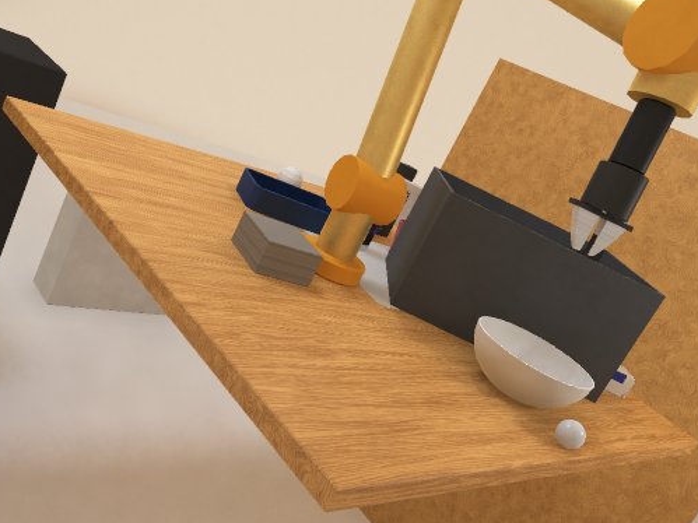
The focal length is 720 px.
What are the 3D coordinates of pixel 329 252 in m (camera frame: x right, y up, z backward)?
(-0.034, 0.016, -1.228)

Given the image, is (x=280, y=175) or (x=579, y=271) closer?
(x=579, y=271)

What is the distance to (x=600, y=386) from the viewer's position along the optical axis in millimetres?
1292

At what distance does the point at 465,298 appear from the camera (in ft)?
4.12

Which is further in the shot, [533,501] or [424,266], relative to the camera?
[533,501]

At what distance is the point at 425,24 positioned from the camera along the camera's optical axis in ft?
3.84

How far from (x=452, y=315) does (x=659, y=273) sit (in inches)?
30.50

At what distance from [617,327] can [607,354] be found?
50mm

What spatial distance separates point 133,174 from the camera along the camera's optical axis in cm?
124.9

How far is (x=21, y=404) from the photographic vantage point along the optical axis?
1950 millimetres

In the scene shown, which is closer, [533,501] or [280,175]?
[280,175]

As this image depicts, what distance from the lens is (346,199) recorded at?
1180 millimetres

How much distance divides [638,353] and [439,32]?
40.08 inches

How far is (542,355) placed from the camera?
1223mm

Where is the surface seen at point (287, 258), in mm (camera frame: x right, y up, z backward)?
(-94, 5, -1093)

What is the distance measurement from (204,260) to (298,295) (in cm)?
15.1

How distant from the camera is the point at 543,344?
1.23 m
